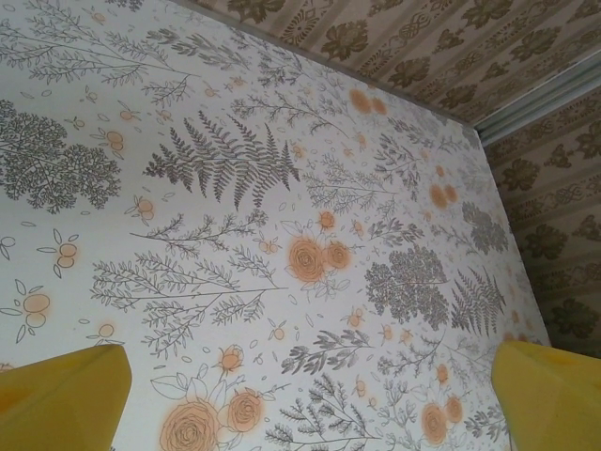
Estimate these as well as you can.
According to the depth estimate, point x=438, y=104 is 684 millimeters from the camera.
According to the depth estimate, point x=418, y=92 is 639 millimeters from the camera.
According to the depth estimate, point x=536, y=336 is 575 millimeters from the camera.
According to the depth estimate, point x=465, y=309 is 486 millimeters from the camera.
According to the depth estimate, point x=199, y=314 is 276 millimeters from the camera.
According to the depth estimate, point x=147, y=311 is 256 millimeters from the camera.
